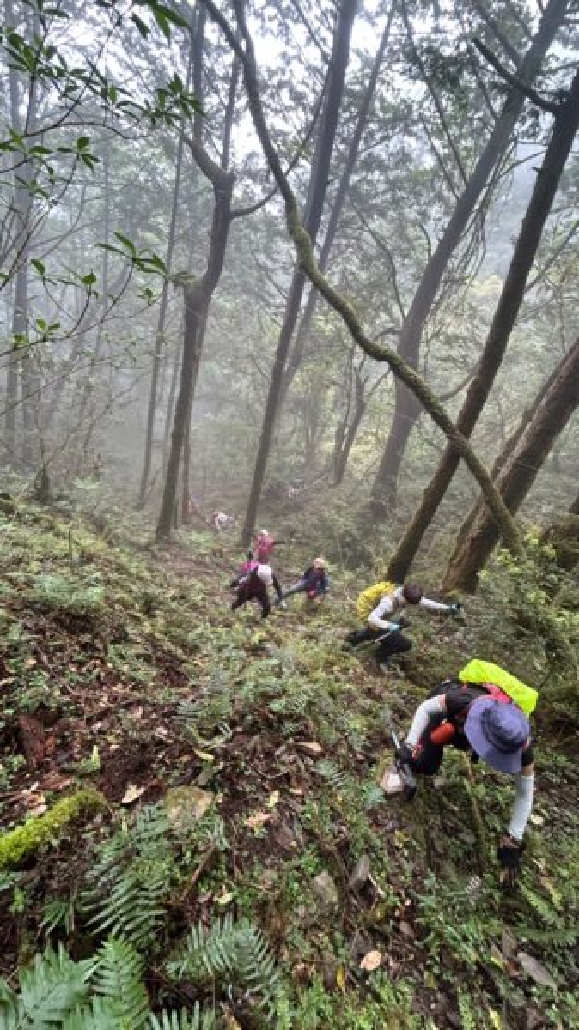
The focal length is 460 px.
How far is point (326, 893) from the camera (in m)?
2.84
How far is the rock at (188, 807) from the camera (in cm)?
296.5
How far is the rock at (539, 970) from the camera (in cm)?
295.3
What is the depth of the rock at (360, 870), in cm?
306.2
